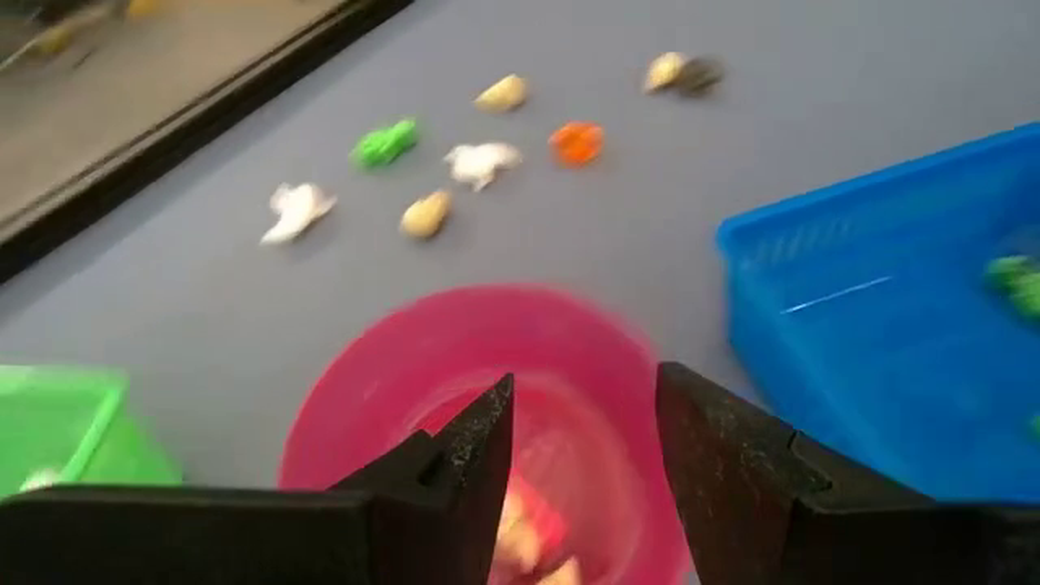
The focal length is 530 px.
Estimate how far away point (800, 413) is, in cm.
16.8
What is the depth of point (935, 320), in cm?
20.7
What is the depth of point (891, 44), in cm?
31.7
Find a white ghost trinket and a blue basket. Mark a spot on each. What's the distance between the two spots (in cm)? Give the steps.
White ghost trinket: pixel (478, 161), depth ≈ 27.5 cm
Blue basket: pixel (889, 350), depth ≈ 20.1 cm
Difference in the image plane ≈ 18.9 cm
Depth difference = 27.5 − 20.1 = 7.4 cm
Total distance = √(difference in the image plane² + depth difference²) = √(18.9² + 7.4²) = 20.3 cm
